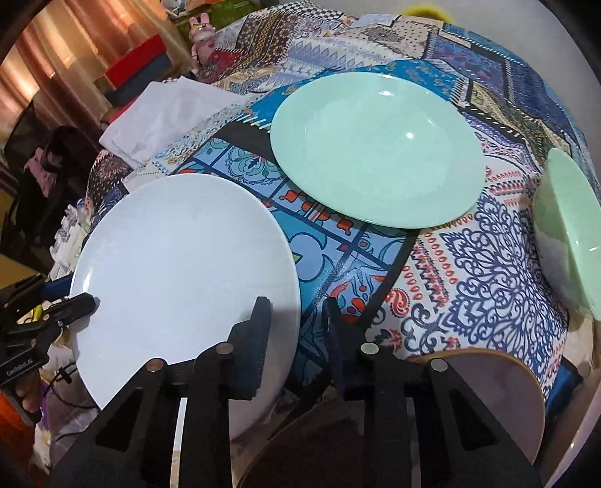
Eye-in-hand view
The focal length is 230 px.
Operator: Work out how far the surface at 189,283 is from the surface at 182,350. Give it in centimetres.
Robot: Somewhere around 4 cm.
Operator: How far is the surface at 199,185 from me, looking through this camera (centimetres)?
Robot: Maybe 15 cm.
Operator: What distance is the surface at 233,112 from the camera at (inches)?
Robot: Its depth is about 12 in.
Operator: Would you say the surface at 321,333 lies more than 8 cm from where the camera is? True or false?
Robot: true
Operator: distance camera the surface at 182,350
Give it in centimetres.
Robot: Around 12 cm.
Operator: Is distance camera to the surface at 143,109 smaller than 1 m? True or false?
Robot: true
